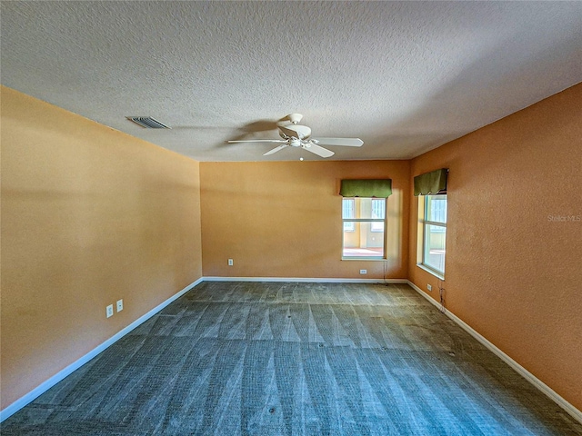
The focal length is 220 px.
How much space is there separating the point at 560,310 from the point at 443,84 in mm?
1932

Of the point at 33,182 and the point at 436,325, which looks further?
the point at 436,325

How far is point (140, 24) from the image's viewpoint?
106 cm

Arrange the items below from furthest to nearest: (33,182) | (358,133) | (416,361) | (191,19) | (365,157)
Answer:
(365,157), (358,133), (416,361), (33,182), (191,19)

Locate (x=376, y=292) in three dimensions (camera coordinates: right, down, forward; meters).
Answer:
(1.53, 1.32, 3.95)

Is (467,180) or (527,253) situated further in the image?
(467,180)

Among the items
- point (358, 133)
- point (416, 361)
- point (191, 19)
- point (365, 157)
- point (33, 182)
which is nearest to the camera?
point (191, 19)

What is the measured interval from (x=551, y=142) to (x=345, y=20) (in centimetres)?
198

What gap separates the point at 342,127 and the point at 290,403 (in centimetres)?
265

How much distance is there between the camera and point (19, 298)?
1.68 metres

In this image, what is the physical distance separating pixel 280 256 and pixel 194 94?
10.9ft

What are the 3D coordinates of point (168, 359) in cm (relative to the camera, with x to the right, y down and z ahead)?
(-123, 143, 224)

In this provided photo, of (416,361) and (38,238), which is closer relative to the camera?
(38,238)

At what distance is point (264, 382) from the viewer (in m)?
1.93

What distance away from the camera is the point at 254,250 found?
4.52 metres

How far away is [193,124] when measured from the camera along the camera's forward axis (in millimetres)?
2389

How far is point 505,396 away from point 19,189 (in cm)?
413

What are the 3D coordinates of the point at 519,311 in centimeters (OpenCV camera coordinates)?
(210, 86, 204)

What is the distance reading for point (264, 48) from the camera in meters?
1.23

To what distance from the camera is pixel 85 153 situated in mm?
2201

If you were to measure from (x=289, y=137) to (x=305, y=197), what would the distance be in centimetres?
220

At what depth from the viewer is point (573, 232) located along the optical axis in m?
1.63

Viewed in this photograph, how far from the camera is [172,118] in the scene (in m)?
2.20
